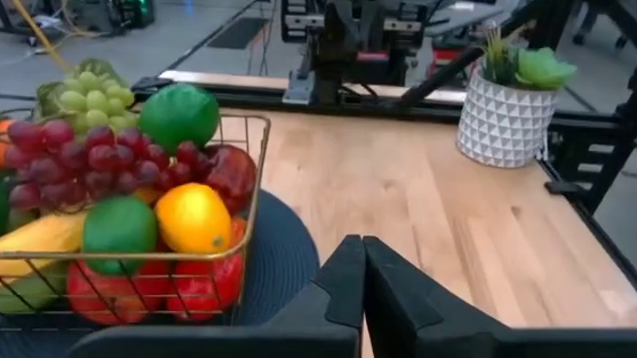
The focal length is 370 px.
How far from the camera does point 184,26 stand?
440.4cm

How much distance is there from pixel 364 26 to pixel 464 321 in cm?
41.9

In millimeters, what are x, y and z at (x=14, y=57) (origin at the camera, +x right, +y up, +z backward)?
(-2699, 1074, -3357)

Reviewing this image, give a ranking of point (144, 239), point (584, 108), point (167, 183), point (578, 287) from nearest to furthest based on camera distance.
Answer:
point (144, 239) → point (167, 183) → point (578, 287) → point (584, 108)

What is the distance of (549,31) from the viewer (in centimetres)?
59.7

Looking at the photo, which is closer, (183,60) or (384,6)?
(384,6)

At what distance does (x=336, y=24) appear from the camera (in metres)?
0.450

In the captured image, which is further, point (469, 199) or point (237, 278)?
point (469, 199)

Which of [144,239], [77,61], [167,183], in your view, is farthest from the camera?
[77,61]

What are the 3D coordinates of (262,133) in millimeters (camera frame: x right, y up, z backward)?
(-96, 78, -644)

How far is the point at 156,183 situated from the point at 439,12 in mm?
1196

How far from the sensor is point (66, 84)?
0.354 m

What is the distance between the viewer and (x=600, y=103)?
10.141ft

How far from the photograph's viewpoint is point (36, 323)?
0.318 meters

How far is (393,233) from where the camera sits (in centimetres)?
44.1

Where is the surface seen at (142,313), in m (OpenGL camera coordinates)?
(-0.145, -0.111, -0.302)

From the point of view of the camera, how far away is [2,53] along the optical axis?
11.227ft

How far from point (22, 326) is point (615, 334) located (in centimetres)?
41.3

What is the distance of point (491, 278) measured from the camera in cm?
38.7

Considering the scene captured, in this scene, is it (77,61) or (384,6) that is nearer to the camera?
(384,6)

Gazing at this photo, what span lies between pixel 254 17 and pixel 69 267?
201.76 inches

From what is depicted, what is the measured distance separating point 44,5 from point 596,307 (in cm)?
518.3

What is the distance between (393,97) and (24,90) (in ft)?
10.301
